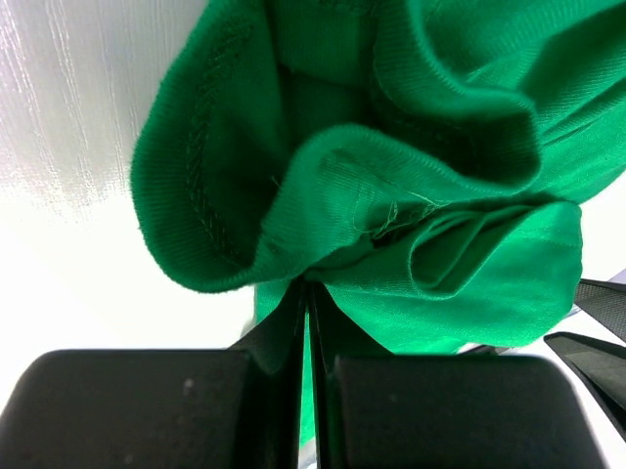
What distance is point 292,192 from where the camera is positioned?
0.285ft

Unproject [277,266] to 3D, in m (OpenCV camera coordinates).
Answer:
(-0.009, 0.008, 0.099)

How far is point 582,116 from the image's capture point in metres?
0.131

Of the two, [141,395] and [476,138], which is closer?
[141,395]

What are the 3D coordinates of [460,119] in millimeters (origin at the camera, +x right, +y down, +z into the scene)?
(37, -29, 96)

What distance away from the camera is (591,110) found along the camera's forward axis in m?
0.129

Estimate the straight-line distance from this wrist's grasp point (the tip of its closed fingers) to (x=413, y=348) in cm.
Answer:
8.5

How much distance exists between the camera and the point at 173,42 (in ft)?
0.226

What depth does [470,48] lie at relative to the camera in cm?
8.8

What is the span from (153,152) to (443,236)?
0.112 metres

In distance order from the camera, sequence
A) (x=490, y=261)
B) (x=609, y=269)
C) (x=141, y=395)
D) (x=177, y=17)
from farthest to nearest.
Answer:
1. (x=609, y=269)
2. (x=490, y=261)
3. (x=177, y=17)
4. (x=141, y=395)

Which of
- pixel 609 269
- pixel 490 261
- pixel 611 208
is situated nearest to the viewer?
pixel 490 261

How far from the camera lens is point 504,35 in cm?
8.7

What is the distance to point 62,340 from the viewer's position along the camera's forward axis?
0.123 m

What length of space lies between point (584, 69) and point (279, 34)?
89 millimetres

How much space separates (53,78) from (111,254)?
5.0 centimetres

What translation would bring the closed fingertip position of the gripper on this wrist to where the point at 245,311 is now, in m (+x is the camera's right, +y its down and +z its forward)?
(-0.025, 0.013, 0.010)

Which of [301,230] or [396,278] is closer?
[301,230]

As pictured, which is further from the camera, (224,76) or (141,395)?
(224,76)

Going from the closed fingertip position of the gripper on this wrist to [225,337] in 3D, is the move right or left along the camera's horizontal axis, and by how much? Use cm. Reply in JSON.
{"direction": "left", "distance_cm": 3.6}

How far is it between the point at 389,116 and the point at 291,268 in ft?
0.153

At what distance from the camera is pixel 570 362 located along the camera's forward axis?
195 millimetres

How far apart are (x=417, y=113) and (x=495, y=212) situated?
0.262 feet

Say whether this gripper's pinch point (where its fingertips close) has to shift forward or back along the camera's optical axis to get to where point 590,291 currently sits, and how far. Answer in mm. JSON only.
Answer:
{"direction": "forward", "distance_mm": 63}

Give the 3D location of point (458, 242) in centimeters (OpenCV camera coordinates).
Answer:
(5.5, 0.2, 14.6)

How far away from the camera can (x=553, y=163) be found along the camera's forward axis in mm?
155

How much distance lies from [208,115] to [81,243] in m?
0.049
